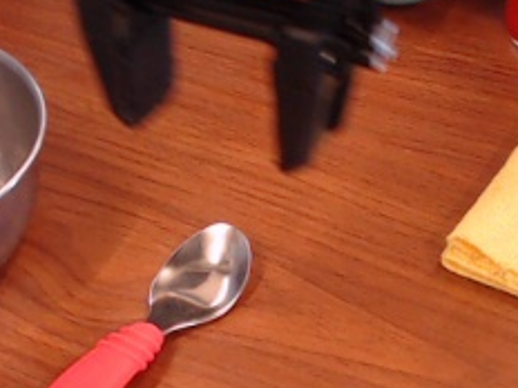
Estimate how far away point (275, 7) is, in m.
0.361
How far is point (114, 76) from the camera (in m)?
0.392
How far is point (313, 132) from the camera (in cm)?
36.9
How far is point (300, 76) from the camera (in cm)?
35.6
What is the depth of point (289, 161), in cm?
38.1
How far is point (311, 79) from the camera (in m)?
0.355
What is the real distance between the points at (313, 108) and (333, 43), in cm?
1.9
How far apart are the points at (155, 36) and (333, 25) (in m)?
0.073
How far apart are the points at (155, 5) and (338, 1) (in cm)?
5.9
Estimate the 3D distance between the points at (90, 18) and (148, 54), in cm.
2.4
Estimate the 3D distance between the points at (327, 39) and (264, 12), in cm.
2.4
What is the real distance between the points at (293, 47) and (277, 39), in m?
0.005
